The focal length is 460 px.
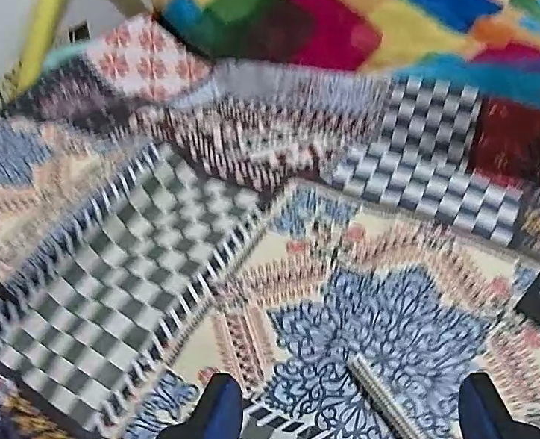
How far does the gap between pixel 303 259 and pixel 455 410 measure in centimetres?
13.5

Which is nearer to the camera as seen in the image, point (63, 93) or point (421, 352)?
point (421, 352)

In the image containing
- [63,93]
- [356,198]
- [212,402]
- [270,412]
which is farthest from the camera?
[63,93]

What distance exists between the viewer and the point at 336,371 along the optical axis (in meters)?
0.238

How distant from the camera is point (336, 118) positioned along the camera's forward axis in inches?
19.28

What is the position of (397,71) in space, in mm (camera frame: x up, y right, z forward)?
(164, 134, 470)

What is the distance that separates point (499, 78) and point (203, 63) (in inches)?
15.47

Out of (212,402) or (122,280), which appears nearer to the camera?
(212,402)

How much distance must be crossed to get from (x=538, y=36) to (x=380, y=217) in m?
0.403

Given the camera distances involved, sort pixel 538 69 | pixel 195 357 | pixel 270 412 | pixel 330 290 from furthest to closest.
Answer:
pixel 538 69
pixel 330 290
pixel 195 357
pixel 270 412

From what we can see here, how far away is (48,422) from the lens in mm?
221

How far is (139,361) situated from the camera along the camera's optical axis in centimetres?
25.1

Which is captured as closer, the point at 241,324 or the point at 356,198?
the point at 241,324

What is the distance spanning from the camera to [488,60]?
0.431m

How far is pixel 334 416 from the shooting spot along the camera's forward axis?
0.219m

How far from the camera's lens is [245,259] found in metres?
0.301

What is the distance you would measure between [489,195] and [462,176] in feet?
0.094

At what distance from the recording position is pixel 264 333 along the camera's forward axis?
259mm

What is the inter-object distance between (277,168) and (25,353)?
0.768ft

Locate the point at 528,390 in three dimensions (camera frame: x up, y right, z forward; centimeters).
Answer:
(-9.6, 14.5, 21.7)

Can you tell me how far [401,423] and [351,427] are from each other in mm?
26

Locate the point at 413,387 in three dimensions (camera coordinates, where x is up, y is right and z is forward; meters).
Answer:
(-0.090, 0.076, 0.227)

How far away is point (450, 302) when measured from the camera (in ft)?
0.863
